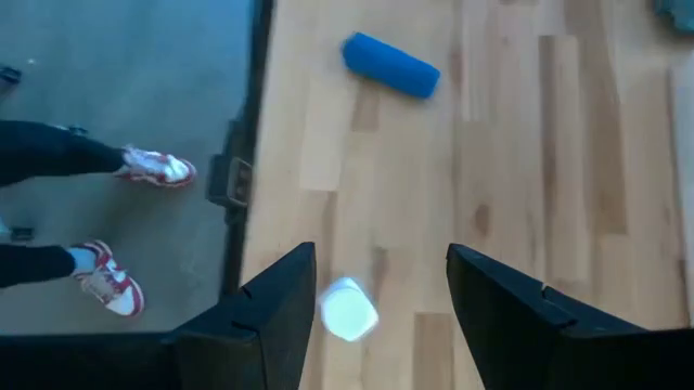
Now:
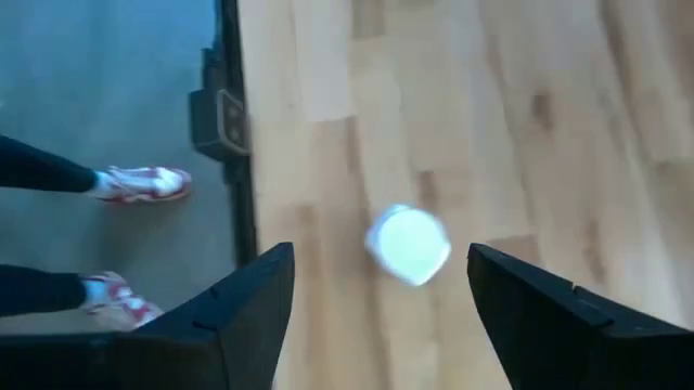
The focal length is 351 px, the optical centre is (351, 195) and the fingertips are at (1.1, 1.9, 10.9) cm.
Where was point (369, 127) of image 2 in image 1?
[346, 202]
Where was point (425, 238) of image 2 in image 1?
[359, 311]
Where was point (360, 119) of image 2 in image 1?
[340, 195]
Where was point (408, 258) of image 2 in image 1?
[343, 323]
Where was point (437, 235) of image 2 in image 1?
[368, 310]
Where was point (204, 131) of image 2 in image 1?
[218, 188]
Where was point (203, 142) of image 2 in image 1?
[214, 195]
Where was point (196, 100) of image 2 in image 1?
[217, 162]
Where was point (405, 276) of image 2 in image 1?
[338, 335]
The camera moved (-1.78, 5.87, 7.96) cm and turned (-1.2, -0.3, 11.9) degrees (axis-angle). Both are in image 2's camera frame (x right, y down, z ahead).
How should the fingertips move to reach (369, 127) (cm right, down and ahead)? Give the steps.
Same point in image 1: (346, 202)
Lens distortion: small
Without the rotation = (346, 202) rotated by (1.2, 0.3, -11.9) degrees = (349, 195)
Shift in y = 195 - 127 = 68 px
Pixels from centre = 195 - 195 = 0 px
Depth = (focal length * move down - pixels from centre * move ahead) / shift = (351 * 5.87 - 0 * 7.96) / 68 = (2060.37 - 0) / 68 = 2060.37 / 68 = 30.3 cm
Right of the camera = (x - centre x) * depth / focal length = (369 - 351) * 30.3 / 351 = 1.6 cm
Down from the camera = (y - centre y) * depth / focal length = (127 - 195) * 30.3 / 351 = -5.9 cm
From the fingertips = (right, down, depth) - fingertips = (1.6, -5.9, 30.3) - (1.1, 1.9, 10.9) = (0.5, -7.8, 19.4) cm
Between the fingers? no
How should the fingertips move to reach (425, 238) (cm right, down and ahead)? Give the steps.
Same point in image 1: (359, 311)
Lens distortion: small
Without the rotation = (359, 311) rotated by (1.2, 0.3, -11.9) degrees = (384, 299)
Shift in y = 299 - 238 = 61 px
Pixels from centre = 299 - 195 = 104 px
Depth = (focal length * move down - pixels from centre * move ahead) / shift = (351 * 5.87 - 104 * 7.96) / 61 = (2060.37 - 827.84) / 61 = 1232.53 / 61 = 20.2 cm
Right of the camera = (x - centre x) * depth / focal length = (425 - 351) * 20.2 / 351 = 4.3 cm
Down from the camera = (y - centre y) * depth / focal length = (238 - 195) * 20.2 / 351 = 2.5 cm
From the fingertips = (right, down, depth) - fingertips = (4.3, 2.5, 20.2) - (1.1, 1.9, 10.9) = (3.2, 0.6, 9.3) cm
Between the fingers? no
